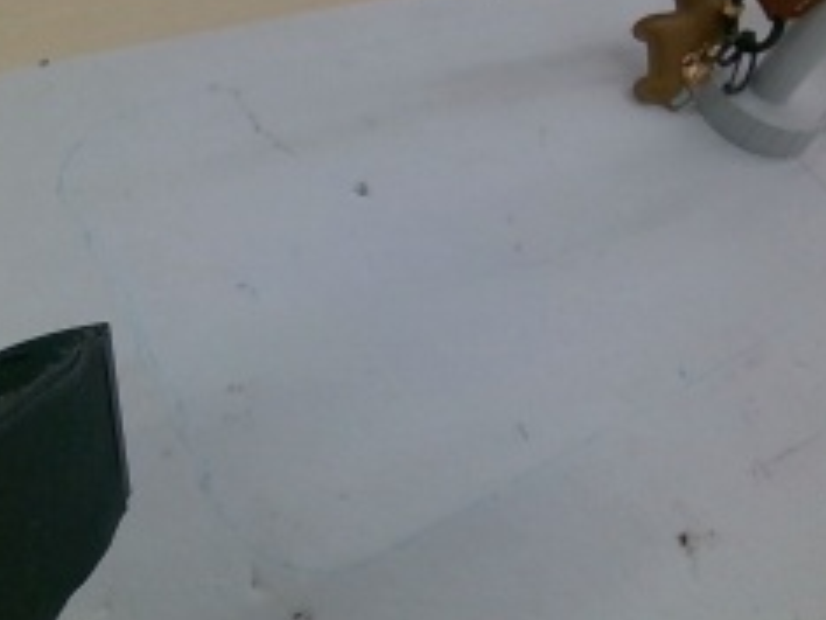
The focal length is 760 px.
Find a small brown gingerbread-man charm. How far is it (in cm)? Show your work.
Position in the image: (684, 33)
Edges: (648, 15), (710, 68)
Span in pixels = sqrt((710 - 648)^2 + (68 - 15)^2) = 82 px
True span: about 3.6 cm
Depth = focal length * true span / span in pixels = 760 * 3.6 / 82 = 33.4 cm
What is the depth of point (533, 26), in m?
0.342
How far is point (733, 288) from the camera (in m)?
0.283
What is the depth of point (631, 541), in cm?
22.1
